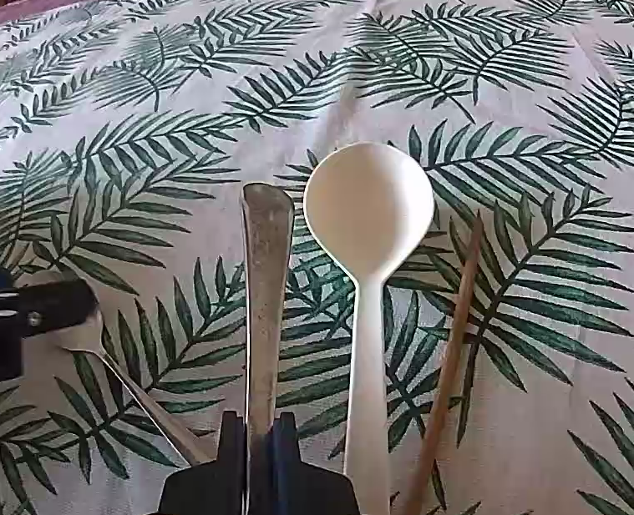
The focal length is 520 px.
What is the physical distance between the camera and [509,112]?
284mm

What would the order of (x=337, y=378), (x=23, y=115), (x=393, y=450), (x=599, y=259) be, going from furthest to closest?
(x=23, y=115)
(x=599, y=259)
(x=337, y=378)
(x=393, y=450)

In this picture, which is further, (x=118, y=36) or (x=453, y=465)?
(x=118, y=36)

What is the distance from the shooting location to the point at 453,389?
17.1 cm

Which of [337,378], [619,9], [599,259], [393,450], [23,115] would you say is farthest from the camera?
[619,9]

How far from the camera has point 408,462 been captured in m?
0.15

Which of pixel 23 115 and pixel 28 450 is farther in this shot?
pixel 23 115

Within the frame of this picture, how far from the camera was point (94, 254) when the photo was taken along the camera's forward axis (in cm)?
23.7

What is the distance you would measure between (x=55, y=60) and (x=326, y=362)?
443mm

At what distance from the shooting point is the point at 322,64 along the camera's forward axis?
1.129 feet

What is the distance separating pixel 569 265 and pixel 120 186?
0.23m

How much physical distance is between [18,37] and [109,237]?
1.640 feet

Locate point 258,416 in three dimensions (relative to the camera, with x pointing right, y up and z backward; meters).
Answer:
(-0.014, -0.039, -0.121)

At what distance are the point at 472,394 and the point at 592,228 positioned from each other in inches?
4.21

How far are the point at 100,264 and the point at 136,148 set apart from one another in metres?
0.10

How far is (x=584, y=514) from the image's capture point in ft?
0.44

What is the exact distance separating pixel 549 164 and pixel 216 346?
0.19 metres

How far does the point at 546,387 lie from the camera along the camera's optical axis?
0.17m

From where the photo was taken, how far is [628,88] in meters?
0.30

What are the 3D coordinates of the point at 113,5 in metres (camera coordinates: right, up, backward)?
(-0.240, 0.318, -0.546)

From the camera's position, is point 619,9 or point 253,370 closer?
point 253,370

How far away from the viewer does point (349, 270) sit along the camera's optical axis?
0.20 meters

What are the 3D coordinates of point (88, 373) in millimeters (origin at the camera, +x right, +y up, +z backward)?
(-92, -46, -190)
